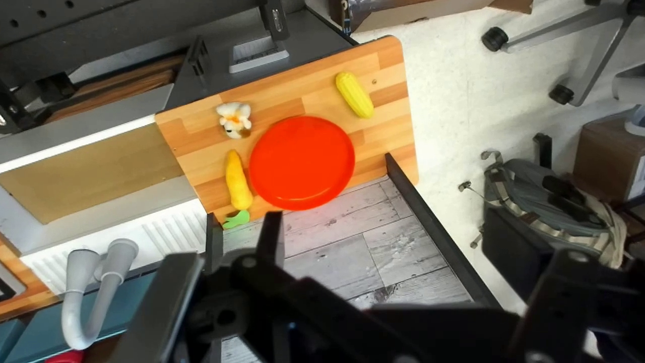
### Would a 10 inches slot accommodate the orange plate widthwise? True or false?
true

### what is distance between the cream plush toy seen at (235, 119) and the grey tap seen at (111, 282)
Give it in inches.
13.2 inches

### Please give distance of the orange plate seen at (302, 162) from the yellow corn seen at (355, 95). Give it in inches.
5.7 inches

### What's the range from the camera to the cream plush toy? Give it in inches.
21.7 inches

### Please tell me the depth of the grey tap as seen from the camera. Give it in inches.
23.6 inches

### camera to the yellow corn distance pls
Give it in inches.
22.8 inches

